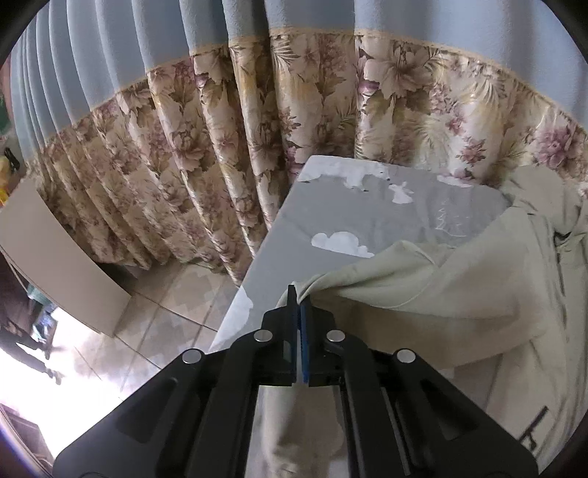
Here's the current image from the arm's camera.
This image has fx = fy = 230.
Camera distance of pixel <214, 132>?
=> Looks like 0.417 meters.
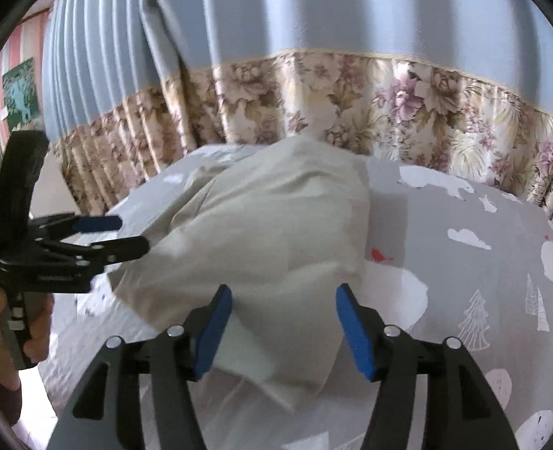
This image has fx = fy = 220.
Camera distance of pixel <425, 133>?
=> Looks like 0.409 meters.
